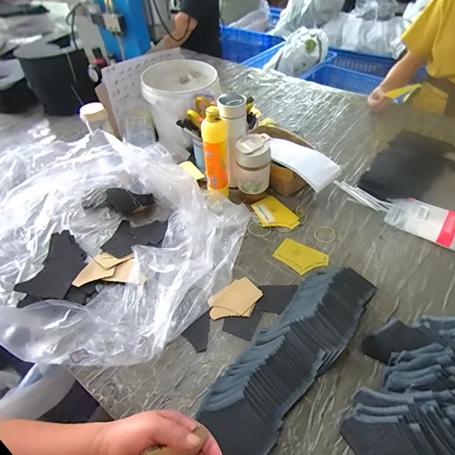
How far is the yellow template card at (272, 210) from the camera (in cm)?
71.2
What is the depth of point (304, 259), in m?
0.63
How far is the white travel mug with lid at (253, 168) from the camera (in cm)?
68.6
